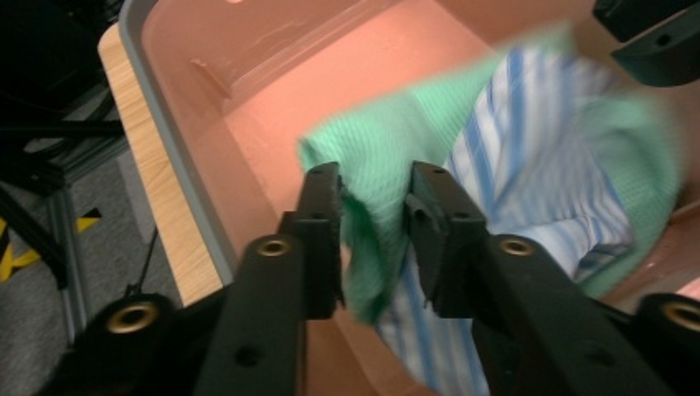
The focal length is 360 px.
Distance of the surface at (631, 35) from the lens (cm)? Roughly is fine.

The surface at (631, 35) sits about 12 cm away.

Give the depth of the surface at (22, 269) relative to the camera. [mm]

1103 mm, roughly.

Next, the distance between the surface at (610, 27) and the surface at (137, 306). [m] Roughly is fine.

Approximately 0.15 m.

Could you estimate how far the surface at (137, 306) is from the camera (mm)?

Close to 61 mm.

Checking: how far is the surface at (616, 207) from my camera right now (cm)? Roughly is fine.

Maybe 14 cm.

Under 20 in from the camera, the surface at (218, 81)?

Yes

